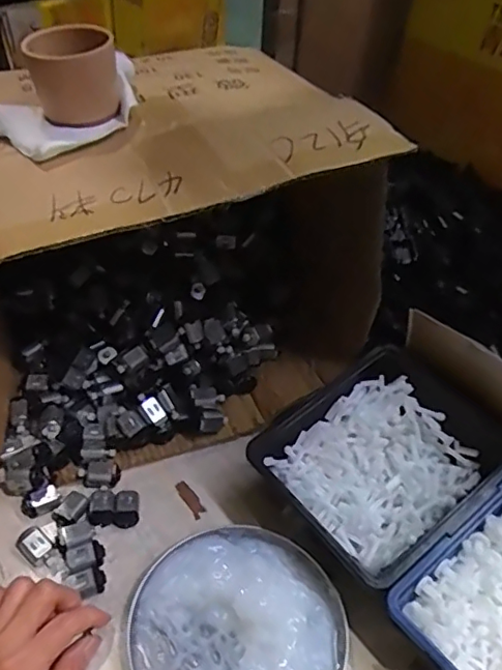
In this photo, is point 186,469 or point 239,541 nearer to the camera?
point 239,541

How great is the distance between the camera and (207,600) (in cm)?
39.7

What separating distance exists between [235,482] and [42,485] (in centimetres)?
15.5

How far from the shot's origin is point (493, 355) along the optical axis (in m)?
0.45

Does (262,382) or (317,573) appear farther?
(262,382)

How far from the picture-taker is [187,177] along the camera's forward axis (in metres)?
0.38

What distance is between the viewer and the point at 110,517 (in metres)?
0.44

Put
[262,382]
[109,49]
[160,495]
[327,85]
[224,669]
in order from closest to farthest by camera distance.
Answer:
1. [224,669]
2. [109,49]
3. [160,495]
4. [262,382]
5. [327,85]

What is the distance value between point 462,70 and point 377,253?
0.26m

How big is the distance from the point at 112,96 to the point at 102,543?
1.106 ft

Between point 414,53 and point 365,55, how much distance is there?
0.195ft

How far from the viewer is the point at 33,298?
535 mm

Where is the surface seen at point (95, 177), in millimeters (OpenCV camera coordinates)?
(-102, -103, 380)

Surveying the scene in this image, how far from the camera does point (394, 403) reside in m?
0.48

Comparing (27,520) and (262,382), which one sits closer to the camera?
(27,520)

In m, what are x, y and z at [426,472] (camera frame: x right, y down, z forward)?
(0.139, 0.109, 0.458)

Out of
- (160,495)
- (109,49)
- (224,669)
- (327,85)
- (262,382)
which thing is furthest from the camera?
(327,85)

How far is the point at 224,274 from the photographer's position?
22.17 inches

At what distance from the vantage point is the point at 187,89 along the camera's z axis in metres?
0.47

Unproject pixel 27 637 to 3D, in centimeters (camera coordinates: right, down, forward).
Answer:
(-13.8, 18.6, 34.6)

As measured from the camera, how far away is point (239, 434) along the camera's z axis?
1.713 feet

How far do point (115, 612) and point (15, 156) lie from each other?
1.078 feet

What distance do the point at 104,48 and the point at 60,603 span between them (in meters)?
0.38
